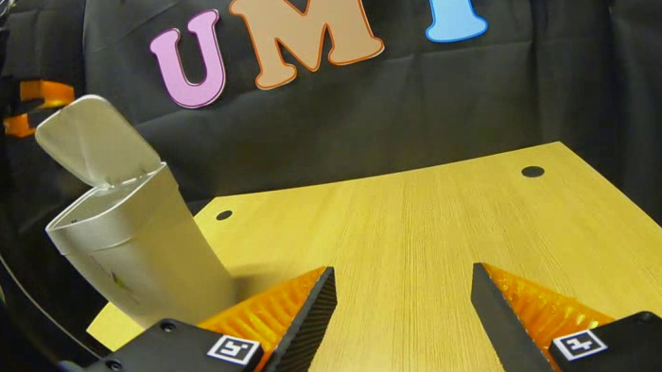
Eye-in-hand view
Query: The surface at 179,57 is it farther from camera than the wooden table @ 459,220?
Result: yes
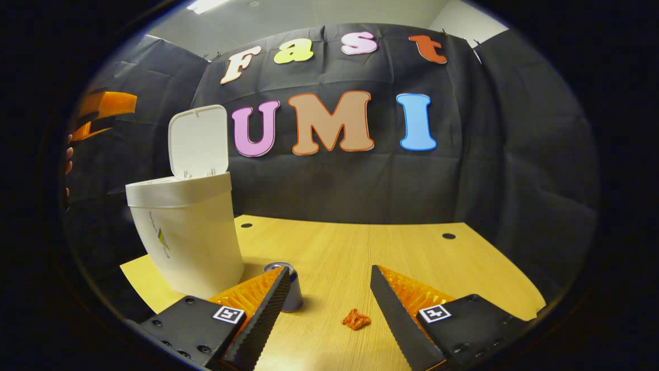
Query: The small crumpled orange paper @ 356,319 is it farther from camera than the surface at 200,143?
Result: no
